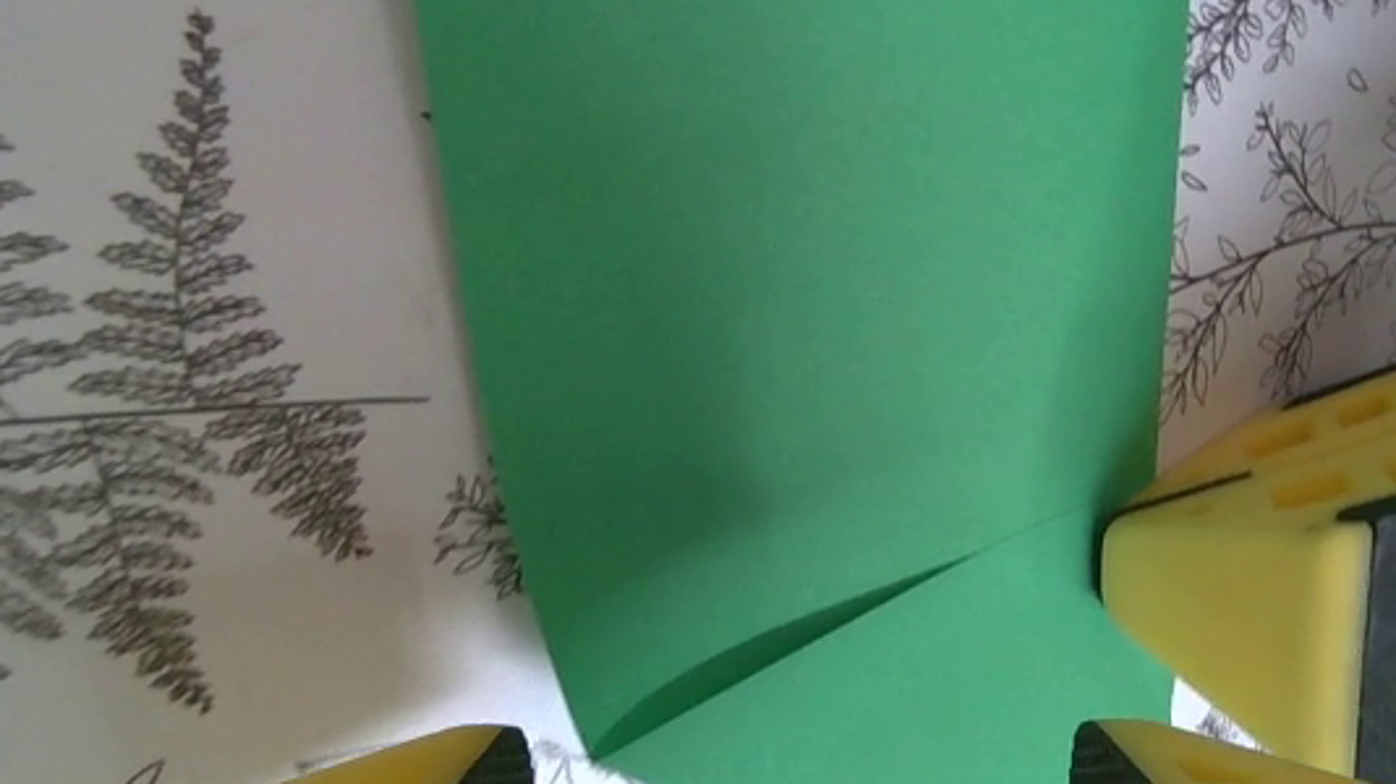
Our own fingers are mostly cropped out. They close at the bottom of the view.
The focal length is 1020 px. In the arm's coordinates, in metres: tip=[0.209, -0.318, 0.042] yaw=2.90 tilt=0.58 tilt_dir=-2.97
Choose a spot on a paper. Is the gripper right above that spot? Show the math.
Paper: pixel (801, 236)
Spot straight below the gripper: (677, 647)
Offset right in the picture ≈ 0.016 m
Offset up in the picture ≈ 0.046 m
Picture right, in the arm's axes = (cos(yaw), sin(yaw)) = (cos(2.90), sin(2.90)) = (-0.971, 0.239)
Picture up, in the arm's axes = (-sin(yaw), cos(yaw)) = (-0.239, -0.971)
Move = offset right * picture right + offset up * picture up = 0.016 * (-0.971, 0.239) + 0.046 * (-0.239, -0.971) = (-0.027, -0.041) m
Goal = tip + move = (0.209, -0.318) + (-0.027, -0.041) = (0.182, -0.359) m
Length of the move = sqrt((-0.027)^2 + (-0.041)^2) = 0.049 m
Lined up (within 0.02 m)? 0.049 >= 0.02, so no
